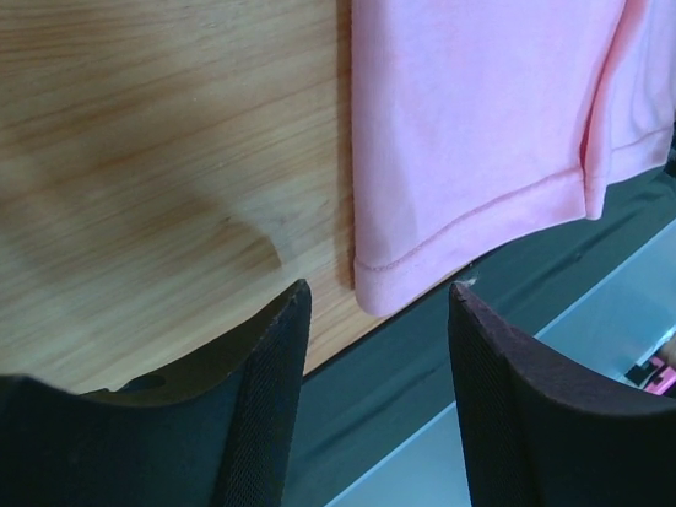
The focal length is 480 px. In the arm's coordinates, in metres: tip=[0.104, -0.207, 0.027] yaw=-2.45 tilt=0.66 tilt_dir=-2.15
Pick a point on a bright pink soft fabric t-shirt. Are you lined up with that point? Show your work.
Bright pink soft fabric t-shirt: pixel (524, 63)
Going straight down, the gripper lands at: (336, 254)
Offset right in the picture ≈ 0.081 m
Offset up in the picture ≈ 0.050 m
Picture right, in the arm's axes = (cos(yaw), sin(yaw)) = (cos(-2.45), sin(-2.45)) = (-0.770, -0.638)
Picture up, in the arm's axes = (-sin(yaw), cos(yaw)) = (0.638, -0.770)
Move = offset right * picture right + offset up * picture up = 0.081 * (-0.770, -0.638) + 0.050 * (0.638, -0.770) = (-0.030, -0.090) m
Target = tip + move = (0.104, -0.207) + (-0.030, -0.090) = (0.074, -0.297) m
Length of the move = sqrt((-0.030)^2 + (-0.090)^2) = 0.095 m
Lined up (within 0.02 m)? 0.095 >= 0.02, so no
